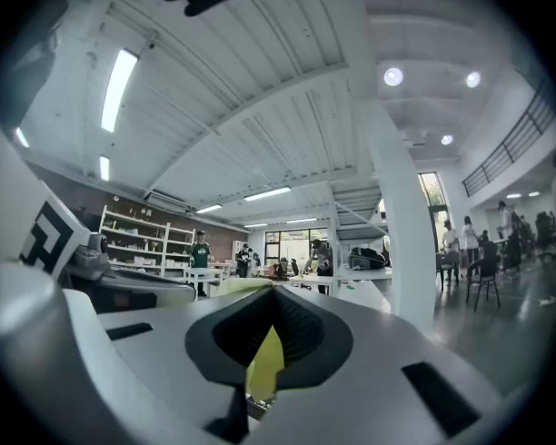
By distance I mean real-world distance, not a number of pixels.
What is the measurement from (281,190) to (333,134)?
144.3 centimetres

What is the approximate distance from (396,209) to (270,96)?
5.132 ft

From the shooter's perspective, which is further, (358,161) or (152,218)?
(152,218)

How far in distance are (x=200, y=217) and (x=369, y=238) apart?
523.1 centimetres

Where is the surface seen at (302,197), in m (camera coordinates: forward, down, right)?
(4.026, -0.753, 0.726)

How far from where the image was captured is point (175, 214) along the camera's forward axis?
13.231ft

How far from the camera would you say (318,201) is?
424.4cm

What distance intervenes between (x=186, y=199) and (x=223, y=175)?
1.990 m

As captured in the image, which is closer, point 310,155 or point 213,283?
point 310,155

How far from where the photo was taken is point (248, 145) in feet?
6.824

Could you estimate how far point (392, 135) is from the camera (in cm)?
82.5

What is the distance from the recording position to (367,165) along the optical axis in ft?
7.184

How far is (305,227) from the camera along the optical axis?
5.184m

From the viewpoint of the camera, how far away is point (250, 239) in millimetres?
5551

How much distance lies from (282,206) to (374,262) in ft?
12.080

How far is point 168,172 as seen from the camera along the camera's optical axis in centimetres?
222.7

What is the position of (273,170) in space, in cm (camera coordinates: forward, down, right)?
(273.5, -109.4, -8.4)

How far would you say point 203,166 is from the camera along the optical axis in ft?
8.190

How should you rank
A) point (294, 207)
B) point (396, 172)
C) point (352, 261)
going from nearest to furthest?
point (396, 172), point (352, 261), point (294, 207)

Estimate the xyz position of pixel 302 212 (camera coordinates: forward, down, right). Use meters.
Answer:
(4.790, -0.372, 0.856)

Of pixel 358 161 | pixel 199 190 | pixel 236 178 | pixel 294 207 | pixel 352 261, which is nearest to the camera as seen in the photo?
pixel 352 261

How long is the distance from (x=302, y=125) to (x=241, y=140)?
0.994 m

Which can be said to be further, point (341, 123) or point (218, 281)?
point (218, 281)
